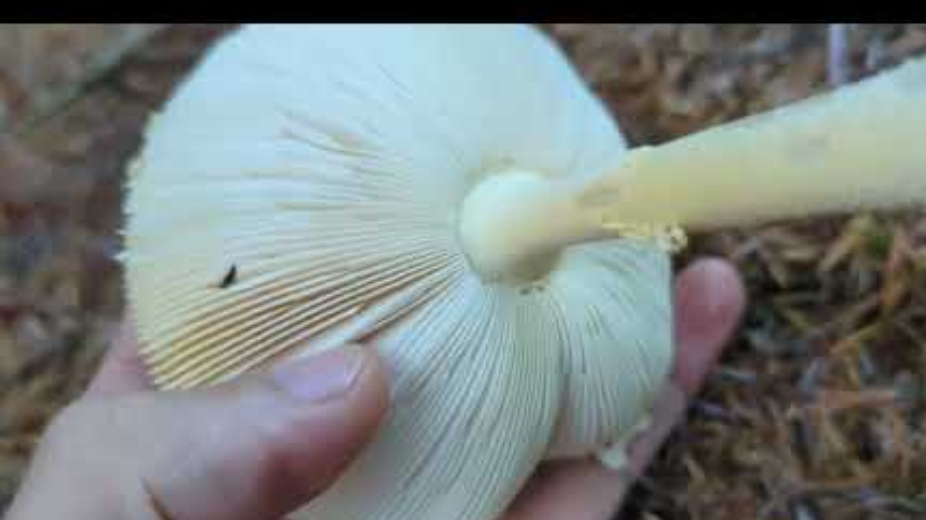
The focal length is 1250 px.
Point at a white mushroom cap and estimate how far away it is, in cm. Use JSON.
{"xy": [387, 258], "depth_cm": 20.9}
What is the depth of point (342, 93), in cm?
21.4
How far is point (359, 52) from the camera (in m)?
0.218
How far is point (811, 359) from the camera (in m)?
0.278
